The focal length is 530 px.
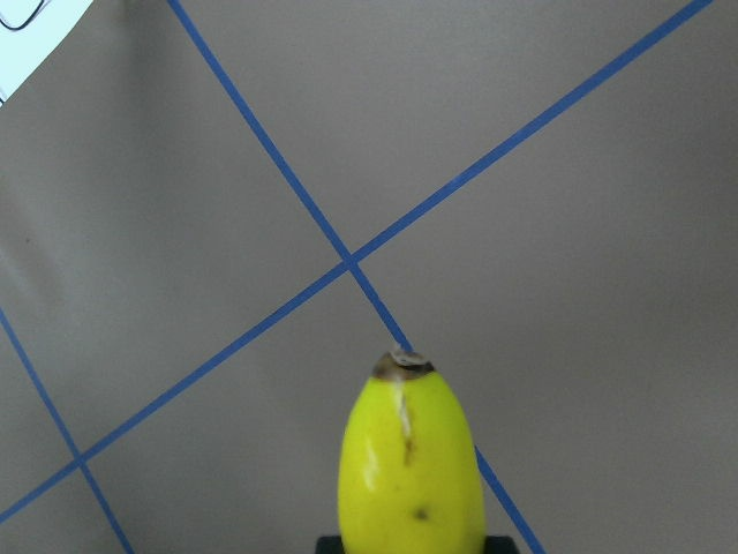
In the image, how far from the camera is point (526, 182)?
18.18 inches

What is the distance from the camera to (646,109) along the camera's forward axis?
0.433 m

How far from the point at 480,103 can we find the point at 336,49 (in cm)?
14.9

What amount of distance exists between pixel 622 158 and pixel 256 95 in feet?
1.132

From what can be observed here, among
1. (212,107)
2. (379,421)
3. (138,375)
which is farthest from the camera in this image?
(138,375)

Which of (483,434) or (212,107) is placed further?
(212,107)

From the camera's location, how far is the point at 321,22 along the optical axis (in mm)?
510

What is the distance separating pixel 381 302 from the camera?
50.3 cm

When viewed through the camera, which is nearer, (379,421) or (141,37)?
(379,421)

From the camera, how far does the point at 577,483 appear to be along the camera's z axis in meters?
0.457

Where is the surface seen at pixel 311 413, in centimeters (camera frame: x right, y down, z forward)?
(-5.7, 13.7, 52.6)

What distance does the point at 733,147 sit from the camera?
416 mm

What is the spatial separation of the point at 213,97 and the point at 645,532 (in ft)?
1.856

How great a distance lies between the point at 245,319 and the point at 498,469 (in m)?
0.283

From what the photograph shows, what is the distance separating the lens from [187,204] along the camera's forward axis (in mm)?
558

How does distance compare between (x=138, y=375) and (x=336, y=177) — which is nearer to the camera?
(x=336, y=177)

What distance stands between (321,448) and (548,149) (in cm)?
35.0

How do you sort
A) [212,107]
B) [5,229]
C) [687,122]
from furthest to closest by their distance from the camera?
1. [5,229]
2. [212,107]
3. [687,122]

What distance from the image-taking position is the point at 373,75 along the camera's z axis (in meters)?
0.497

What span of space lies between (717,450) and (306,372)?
360mm

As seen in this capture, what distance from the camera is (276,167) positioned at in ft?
1.734

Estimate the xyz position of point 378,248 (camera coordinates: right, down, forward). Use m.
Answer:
(0.009, -0.025, 0.501)

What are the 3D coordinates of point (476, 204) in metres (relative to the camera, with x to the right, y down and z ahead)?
(0.096, -0.063, 0.474)
